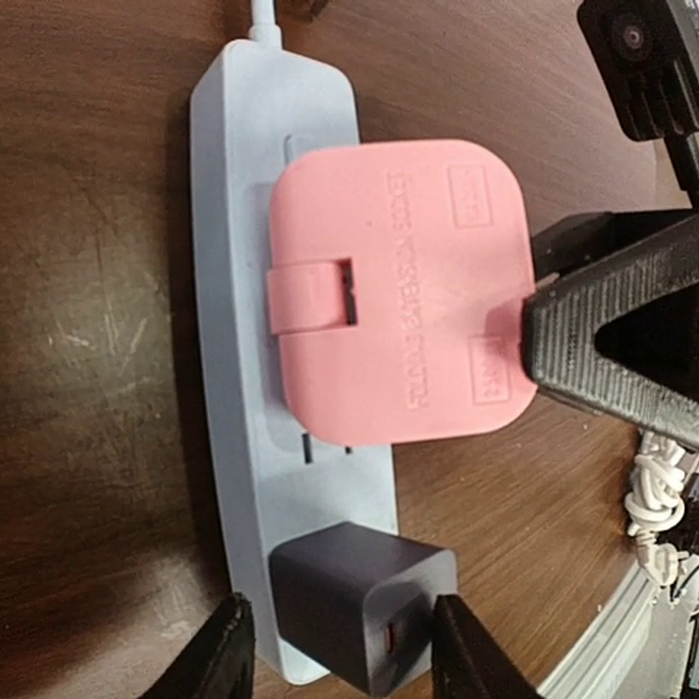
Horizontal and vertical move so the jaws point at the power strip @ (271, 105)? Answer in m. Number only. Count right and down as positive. -0.019, -0.100
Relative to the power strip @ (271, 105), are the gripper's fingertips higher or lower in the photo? lower
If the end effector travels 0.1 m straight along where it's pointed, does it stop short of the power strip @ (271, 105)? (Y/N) N
